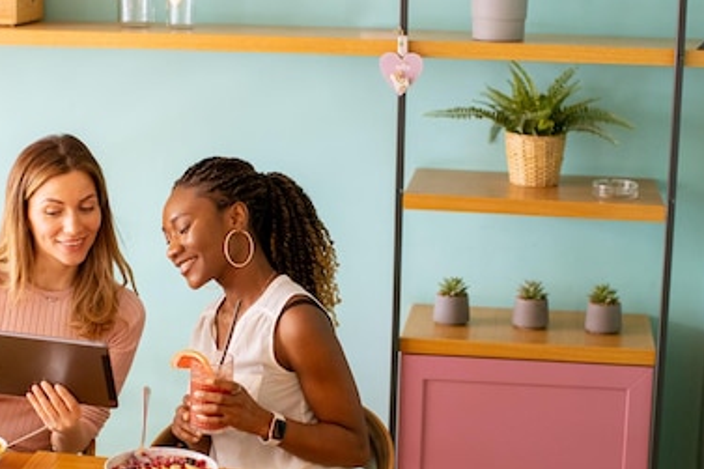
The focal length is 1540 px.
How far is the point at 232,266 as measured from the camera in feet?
9.33

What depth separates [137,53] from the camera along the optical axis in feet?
12.5

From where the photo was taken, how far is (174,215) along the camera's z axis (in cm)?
282

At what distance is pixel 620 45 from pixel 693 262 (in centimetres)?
61

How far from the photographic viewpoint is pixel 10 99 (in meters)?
3.86

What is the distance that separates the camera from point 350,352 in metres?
3.91

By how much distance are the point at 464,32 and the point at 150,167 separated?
0.85 m

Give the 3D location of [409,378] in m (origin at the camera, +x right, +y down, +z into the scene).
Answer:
(0.13, 0.33, 3.50)

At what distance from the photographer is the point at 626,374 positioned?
3466 mm

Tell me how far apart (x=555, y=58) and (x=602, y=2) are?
0.38 meters

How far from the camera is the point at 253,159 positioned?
3.81 meters

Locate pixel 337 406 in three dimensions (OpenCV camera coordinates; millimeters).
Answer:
(-27, 308, 2763)

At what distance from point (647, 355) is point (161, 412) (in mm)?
1316

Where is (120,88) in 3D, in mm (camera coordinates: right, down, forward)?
(-576, -363, 3822)

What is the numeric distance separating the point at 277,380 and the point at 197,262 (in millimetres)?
260

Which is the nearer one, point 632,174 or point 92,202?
point 92,202

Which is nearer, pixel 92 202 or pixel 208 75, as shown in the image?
pixel 92 202

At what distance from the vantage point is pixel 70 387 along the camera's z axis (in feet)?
8.80

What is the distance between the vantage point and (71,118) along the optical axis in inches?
152

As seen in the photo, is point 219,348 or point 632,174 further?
point 632,174

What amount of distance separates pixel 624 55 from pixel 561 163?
0.32 metres
